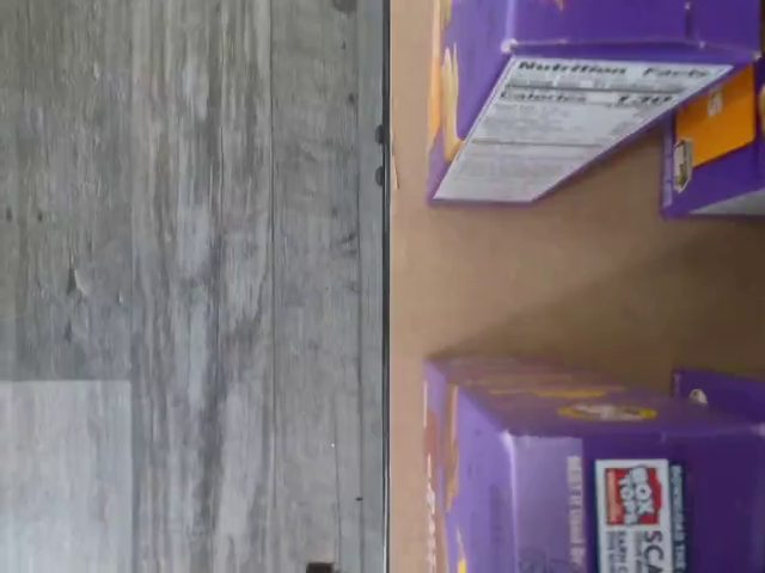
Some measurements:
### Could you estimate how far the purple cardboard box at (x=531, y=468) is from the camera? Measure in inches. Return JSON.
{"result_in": 5.0}

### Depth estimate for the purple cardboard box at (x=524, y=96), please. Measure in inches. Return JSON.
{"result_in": 6.1}

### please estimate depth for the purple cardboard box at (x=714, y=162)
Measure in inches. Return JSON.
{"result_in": 10.9}

